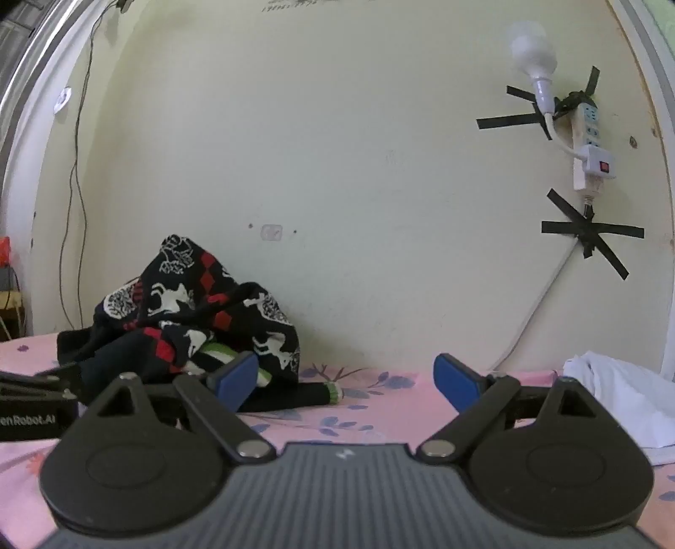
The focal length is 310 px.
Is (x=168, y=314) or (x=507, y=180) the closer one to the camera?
(x=168, y=314)

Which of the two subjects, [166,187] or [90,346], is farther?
[166,187]

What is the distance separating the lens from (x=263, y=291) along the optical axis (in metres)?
0.372

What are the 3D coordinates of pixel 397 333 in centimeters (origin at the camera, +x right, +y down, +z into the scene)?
(6.8, 6.9, 44.2)

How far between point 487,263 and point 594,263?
0.188 metres

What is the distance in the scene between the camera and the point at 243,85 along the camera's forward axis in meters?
0.465

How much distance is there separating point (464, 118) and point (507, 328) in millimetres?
320

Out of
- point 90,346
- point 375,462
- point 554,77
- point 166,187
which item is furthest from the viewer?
point 166,187

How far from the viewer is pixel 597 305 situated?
1.244 ft

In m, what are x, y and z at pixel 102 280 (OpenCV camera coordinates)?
(-0.548, -0.011, 0.541)

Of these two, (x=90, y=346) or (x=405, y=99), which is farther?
(x=405, y=99)

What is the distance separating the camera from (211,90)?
475 mm

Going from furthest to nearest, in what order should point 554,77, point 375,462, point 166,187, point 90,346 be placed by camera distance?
point 166,187
point 554,77
point 90,346
point 375,462

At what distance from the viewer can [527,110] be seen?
1.275 feet

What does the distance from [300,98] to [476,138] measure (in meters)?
0.288

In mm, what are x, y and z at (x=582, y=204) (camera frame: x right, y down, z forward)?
(362, -125, 378)

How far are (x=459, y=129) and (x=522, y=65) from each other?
15.5cm

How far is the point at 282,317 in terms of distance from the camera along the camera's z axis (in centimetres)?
38.5

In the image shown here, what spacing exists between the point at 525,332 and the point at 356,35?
22.32 inches

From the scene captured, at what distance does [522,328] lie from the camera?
0.406 meters

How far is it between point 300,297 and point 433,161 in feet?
0.920

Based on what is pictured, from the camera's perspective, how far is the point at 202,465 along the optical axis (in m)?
0.048

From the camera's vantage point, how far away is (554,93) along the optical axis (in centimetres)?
37.2
